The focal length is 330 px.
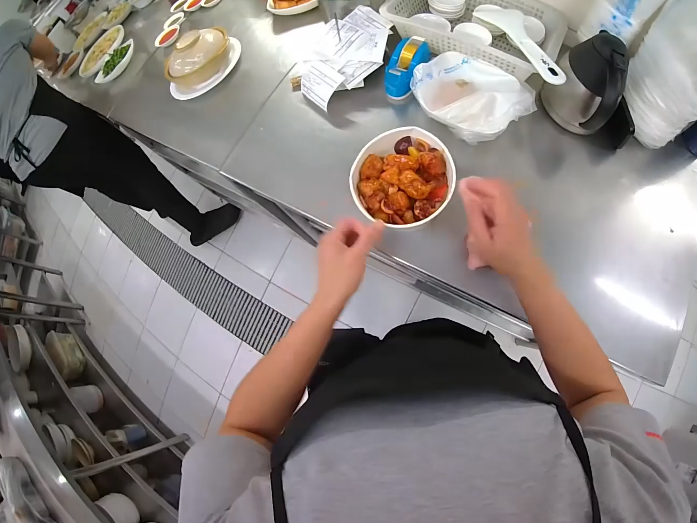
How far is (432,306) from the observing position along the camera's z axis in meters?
1.294

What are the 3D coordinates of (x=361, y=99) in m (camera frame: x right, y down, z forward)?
(0.015, -0.285, 0.533)

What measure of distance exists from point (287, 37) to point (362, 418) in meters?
0.714

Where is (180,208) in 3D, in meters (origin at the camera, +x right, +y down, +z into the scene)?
(-0.843, -0.247, 1.464)

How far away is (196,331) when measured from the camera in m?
1.472

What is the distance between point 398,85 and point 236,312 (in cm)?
125.9

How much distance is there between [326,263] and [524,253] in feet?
0.737

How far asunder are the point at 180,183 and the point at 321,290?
1555 mm

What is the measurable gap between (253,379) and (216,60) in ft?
2.046

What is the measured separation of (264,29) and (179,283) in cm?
133.4

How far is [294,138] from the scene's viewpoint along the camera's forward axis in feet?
1.810

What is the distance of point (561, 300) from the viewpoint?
30.2 cm

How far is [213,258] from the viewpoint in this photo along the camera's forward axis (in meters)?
1.541

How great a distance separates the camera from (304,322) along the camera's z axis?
36.6 cm

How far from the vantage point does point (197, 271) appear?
1.571 m

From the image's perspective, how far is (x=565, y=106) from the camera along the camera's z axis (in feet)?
1.362

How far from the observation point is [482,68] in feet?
1.463

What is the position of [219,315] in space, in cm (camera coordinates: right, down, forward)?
(-62.5, 25.8, 148.1)
